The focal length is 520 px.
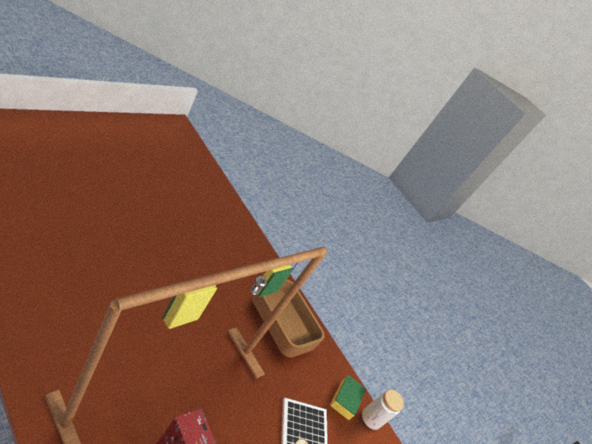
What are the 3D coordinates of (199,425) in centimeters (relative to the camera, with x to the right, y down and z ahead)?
(-19.6, 41.3, 105.5)

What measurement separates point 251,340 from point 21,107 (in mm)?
1100

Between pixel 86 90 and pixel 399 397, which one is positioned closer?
pixel 399 397

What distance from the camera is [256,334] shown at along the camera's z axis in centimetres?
141.2

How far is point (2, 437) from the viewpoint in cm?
189.3

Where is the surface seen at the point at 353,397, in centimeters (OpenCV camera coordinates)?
(16.6, 50.6, 150.5)

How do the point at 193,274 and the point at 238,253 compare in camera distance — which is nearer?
the point at 193,274

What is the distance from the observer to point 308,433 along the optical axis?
1.376 m

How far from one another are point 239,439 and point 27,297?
63.2 cm

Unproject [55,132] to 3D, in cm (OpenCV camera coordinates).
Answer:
(-79.8, -29.6, 173.1)

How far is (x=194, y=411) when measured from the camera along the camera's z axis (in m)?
1.070

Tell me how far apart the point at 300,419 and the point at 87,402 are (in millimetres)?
543

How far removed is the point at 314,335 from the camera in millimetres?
1622

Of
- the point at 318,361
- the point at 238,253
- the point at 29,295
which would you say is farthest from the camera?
the point at 238,253

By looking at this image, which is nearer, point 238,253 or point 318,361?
point 318,361

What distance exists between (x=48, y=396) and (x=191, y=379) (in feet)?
1.117

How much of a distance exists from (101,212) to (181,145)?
51.8 centimetres

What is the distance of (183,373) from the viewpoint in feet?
4.415

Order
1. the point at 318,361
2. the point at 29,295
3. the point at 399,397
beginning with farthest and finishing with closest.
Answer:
the point at 318,361
the point at 399,397
the point at 29,295

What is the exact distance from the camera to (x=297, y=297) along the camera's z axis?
1667 millimetres

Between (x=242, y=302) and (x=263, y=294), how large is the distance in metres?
0.421

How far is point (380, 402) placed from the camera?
1451 mm

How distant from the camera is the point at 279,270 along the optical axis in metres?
1.163
